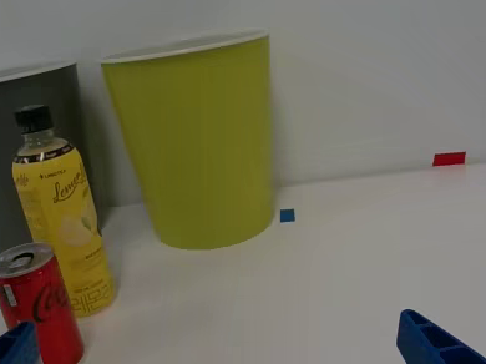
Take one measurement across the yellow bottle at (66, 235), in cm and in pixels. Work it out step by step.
True span: about 21.0 cm
Edge pixels: (29, 106), (90, 315)
Span in pixels = sqrt((90 - 29)^2 + (315 - 106)^2) = 218 px
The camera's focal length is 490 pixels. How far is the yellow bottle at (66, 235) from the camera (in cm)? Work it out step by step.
Depth = focal length * true span / span in pixels = 490 * 21.0 / 218 = 47.2 cm
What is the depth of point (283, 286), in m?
0.484
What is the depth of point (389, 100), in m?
0.674
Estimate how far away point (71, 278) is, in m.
0.466
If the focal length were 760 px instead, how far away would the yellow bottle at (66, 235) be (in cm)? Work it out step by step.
Depth = focal length * true span / span in pixels = 760 * 21.0 / 218 = 73.2 cm
